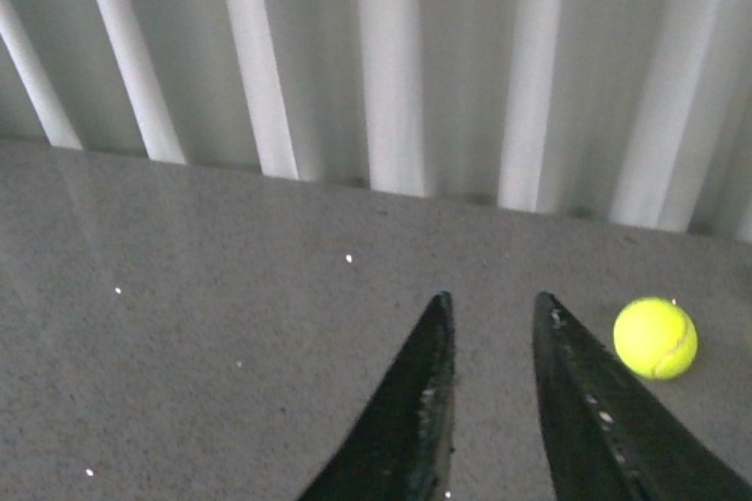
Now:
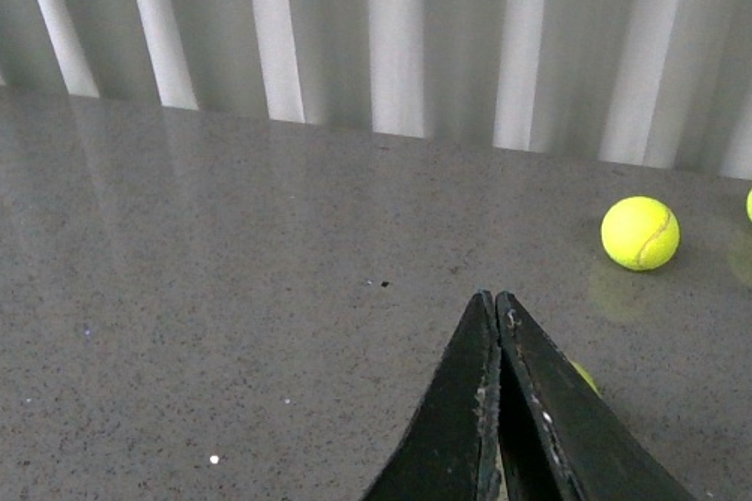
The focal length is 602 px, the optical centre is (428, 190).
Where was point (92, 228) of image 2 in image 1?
[75, 328]
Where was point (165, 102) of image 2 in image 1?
[152, 156]
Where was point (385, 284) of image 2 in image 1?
hidden
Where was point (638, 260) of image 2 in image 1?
[653, 372]
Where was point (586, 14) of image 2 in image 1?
[598, 79]
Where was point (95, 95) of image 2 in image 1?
[78, 147]
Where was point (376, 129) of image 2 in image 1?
[374, 187]
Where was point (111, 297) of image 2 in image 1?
[96, 423]
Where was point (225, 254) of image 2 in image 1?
[216, 362]
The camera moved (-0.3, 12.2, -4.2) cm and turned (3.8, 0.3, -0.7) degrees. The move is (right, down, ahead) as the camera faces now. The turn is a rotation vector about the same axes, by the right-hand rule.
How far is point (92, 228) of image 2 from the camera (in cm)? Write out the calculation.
Match in image 1: (75, 328)
Lens distortion: small
With the camera's turn undone = (75, 328) rotated by (-3.8, -0.3, 0.7) degrees = (63, 367)
Shift in y = 367 − 228 = 139 px
Pixels from centre = 367 − 190 = 177 px
Depth = (focal length × move down − pixels from centre × move ahead) ÷ shift = (602 × 12.2 − 177 × (-4.2)) ÷ 139 = (7344.4 − (-743.4)) ÷ 139 = 8087.8 ÷ 139 = 58.2 cm
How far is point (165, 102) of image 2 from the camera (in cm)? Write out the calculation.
Match in image 1: (152, 156)
Lens distortion: small
With the camera's turn undone = (152, 156) rotated by (-3.8, -0.3, 0.7) degrees = (149, 193)
Shift in y = 193 − 102 = 91 px
Pixels from centre = 193 − 190 = 3 px
Depth = (focal length × move down − pixels from centre × move ahead) ÷ shift = (602 × 12.2 − 3 × (-4.2)) ÷ 91 = (7344.4 − (-12.6)) ÷ 91 = 7357 ÷ 91 = 80.8 cm
